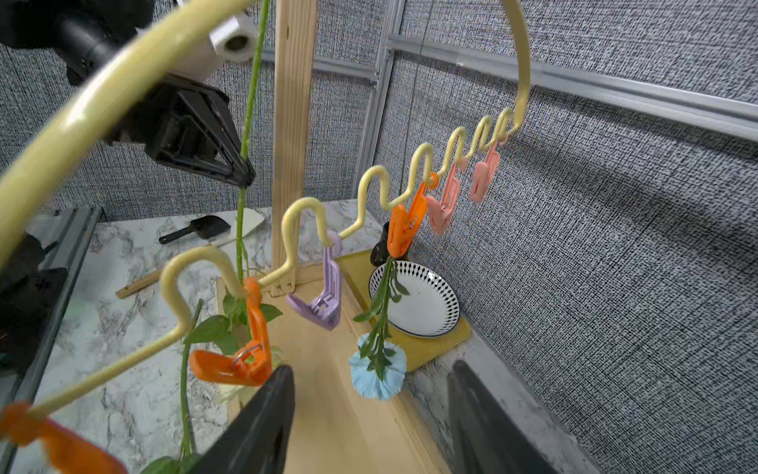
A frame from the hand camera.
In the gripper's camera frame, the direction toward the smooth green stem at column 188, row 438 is down.
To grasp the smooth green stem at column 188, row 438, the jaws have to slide left.
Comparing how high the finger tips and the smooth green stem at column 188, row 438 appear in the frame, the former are higher.
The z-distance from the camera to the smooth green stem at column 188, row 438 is 35.0 cm.
